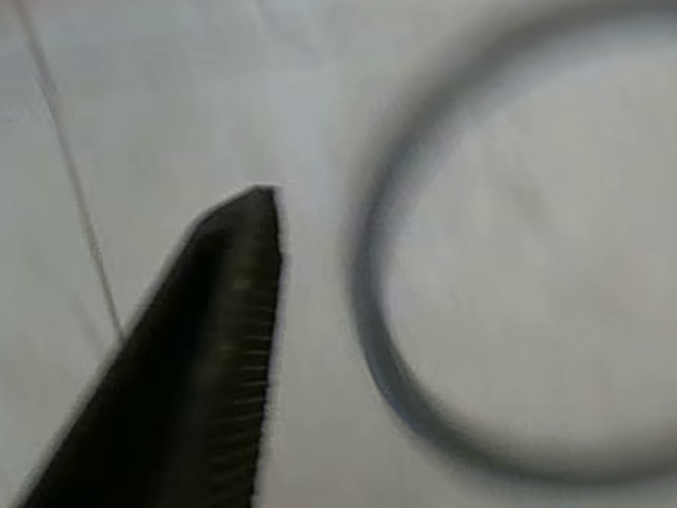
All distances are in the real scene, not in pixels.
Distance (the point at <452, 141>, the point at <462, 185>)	2.1 centimetres
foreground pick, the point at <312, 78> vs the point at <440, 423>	the point at <312, 78>
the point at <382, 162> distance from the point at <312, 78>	4.6 centimetres
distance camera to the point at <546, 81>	43.9 centimetres
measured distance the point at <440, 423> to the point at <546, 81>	17.5 centimetres
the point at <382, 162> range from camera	44.9 centimetres
